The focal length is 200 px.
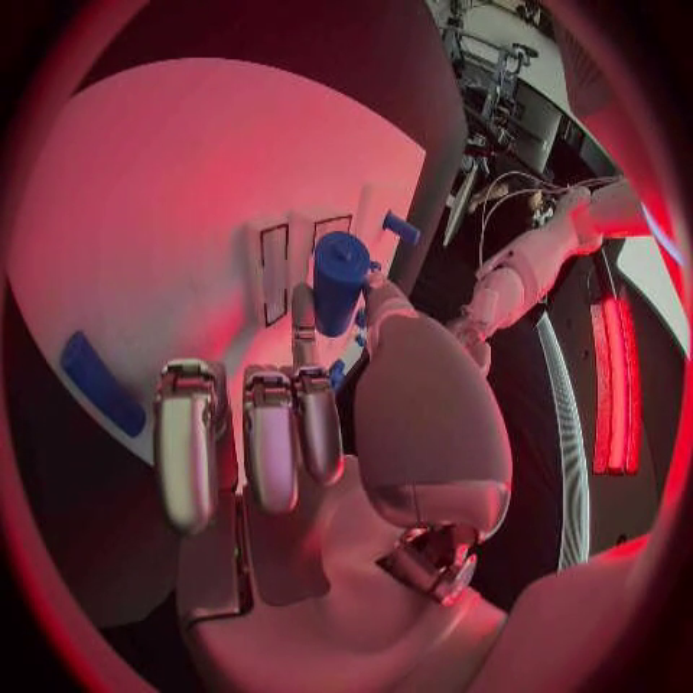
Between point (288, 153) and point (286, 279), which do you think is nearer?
point (288, 153)

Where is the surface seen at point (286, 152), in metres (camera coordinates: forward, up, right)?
(0.084, 0.084, -0.030)

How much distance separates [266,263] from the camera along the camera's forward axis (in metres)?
0.100

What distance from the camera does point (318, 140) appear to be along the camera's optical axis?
0.094 m

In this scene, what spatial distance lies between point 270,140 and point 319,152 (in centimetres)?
3.7

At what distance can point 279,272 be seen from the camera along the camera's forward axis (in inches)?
4.35

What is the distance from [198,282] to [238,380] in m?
0.078

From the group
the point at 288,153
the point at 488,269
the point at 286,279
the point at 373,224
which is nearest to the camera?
the point at 288,153

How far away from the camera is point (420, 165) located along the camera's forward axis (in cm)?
22.8

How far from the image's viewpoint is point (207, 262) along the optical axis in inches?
3.15

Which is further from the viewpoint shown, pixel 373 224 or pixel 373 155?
pixel 373 224

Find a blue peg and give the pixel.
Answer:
[338, 282]

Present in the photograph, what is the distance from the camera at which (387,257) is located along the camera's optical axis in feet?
0.945

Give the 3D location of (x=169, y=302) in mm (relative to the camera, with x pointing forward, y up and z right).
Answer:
(71, 16, -83)

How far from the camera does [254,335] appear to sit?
0.447ft

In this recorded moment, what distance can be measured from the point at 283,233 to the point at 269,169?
0.029 metres

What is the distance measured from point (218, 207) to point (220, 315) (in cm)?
5.0

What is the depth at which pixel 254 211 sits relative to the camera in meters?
0.089
